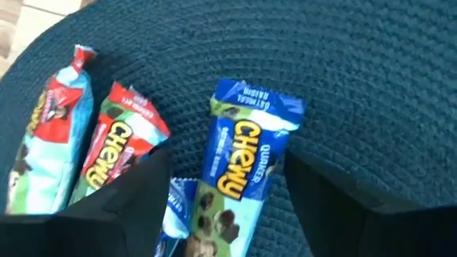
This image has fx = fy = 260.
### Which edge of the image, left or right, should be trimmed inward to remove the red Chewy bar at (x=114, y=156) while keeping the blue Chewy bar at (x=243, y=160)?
Left.

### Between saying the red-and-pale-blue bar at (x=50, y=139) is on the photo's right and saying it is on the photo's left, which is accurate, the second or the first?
The second.

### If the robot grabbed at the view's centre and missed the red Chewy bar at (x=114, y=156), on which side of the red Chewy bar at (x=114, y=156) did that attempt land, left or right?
Right.

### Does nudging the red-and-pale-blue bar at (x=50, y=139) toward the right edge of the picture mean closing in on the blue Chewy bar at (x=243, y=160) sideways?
Yes.

